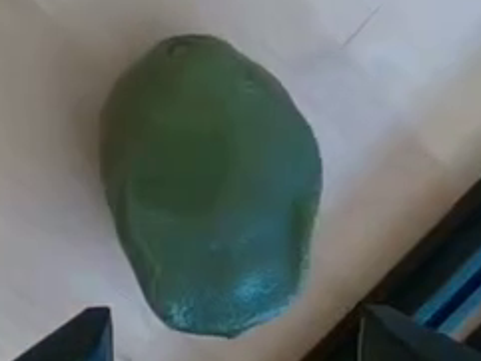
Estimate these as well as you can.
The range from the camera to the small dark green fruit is 13.6 cm.
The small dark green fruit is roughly 4.8 cm across.
